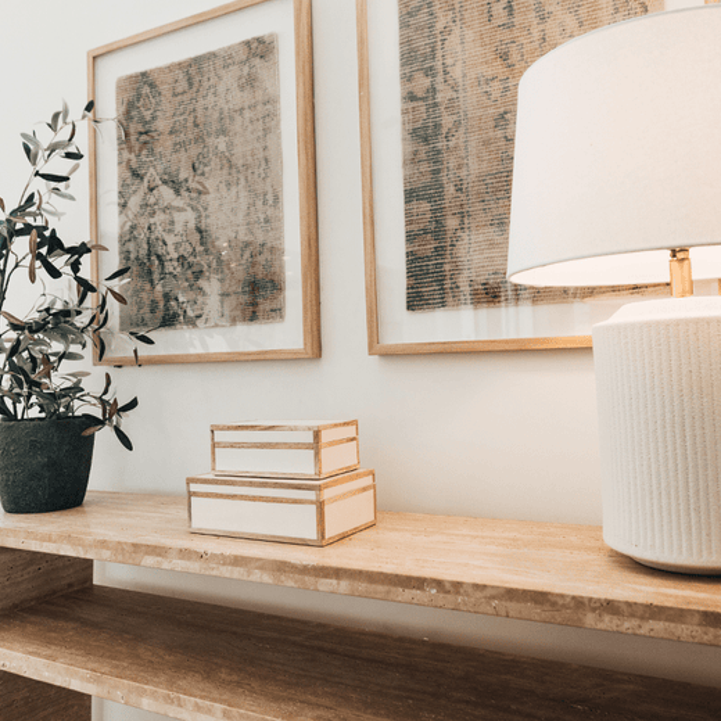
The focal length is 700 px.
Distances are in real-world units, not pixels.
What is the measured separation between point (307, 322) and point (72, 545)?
566mm

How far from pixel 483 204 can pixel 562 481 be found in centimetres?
48

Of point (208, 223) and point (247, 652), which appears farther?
point (208, 223)

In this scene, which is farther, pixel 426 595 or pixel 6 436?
pixel 6 436

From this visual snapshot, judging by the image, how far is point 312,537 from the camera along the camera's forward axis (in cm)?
101

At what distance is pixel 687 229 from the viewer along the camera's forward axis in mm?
677

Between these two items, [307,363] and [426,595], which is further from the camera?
[307,363]

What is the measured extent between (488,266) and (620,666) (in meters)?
0.66

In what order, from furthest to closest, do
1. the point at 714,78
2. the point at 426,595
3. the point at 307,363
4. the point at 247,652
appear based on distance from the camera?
1. the point at 307,363
2. the point at 247,652
3. the point at 426,595
4. the point at 714,78

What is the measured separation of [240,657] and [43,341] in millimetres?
706

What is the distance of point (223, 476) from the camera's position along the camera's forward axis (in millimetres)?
1097

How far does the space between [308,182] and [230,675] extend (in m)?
0.87

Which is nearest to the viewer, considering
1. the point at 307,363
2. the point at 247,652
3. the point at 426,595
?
the point at 426,595

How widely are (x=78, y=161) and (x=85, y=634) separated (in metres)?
1.05

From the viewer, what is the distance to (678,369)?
0.78 meters

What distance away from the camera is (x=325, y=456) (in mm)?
1052

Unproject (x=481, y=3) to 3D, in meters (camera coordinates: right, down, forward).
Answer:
(0.21, -0.61, 1.20)

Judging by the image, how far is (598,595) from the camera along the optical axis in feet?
2.50

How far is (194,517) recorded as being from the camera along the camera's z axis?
1115mm

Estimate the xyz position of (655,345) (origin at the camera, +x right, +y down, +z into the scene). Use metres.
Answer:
(0.32, -0.02, 0.79)

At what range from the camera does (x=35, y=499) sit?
1327mm

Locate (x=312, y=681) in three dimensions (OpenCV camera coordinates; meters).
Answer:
(-0.07, 0.47, 1.05)

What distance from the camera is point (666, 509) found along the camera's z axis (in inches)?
31.2
